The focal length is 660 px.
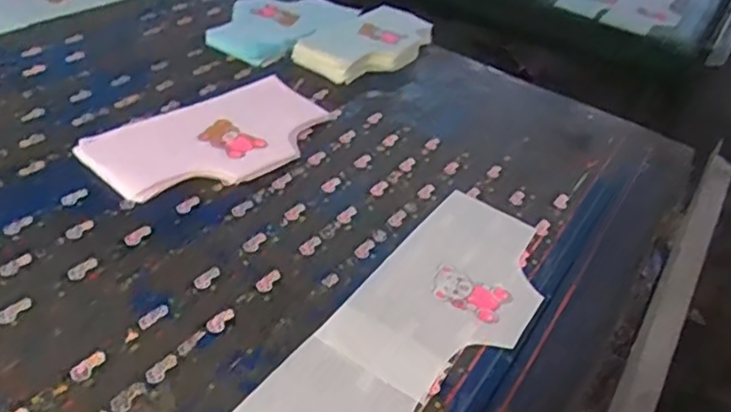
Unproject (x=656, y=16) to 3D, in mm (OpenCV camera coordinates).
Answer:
(834, -544, 1892)

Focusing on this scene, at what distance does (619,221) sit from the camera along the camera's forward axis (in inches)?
36.91

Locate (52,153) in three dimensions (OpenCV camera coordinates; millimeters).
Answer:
(-398, -67, 838)

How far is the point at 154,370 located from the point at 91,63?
2.094 feet

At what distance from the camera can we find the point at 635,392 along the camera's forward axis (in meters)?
0.68

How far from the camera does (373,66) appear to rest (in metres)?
1.17

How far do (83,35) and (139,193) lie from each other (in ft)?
1.57

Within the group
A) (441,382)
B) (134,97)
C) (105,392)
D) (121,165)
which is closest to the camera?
(105,392)

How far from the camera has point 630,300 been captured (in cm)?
86.3

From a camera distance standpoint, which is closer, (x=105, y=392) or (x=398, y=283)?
(x=105, y=392)

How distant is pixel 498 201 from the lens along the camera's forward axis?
2.937ft

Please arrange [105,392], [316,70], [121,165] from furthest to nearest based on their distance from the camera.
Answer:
1. [316,70]
2. [121,165]
3. [105,392]

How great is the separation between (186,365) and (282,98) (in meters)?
0.51

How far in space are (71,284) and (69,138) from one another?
0.28 m

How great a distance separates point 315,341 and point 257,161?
30.0 cm

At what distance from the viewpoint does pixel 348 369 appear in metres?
0.63

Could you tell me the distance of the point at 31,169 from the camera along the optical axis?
79.9 cm

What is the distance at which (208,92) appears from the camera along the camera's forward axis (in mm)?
1028

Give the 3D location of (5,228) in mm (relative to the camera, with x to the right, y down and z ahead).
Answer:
(-390, 24, 714)

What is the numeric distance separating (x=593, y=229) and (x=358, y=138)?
0.36 metres

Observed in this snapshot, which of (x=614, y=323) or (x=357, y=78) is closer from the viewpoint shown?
(x=614, y=323)

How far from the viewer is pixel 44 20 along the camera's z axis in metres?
1.13

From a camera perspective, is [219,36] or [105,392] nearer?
[105,392]
